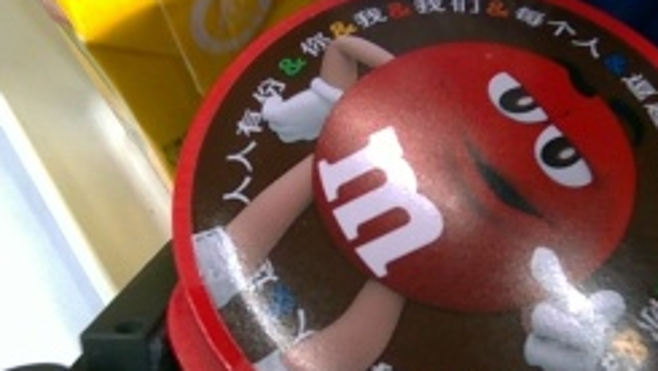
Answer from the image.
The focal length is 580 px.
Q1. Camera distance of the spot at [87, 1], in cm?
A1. about 9 centimeters

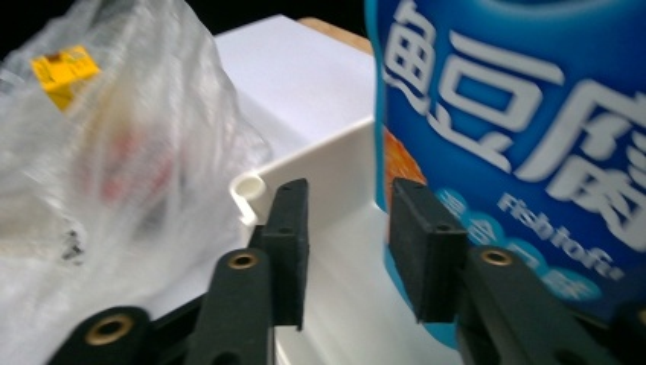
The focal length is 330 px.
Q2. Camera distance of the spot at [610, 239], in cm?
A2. about 9 centimeters

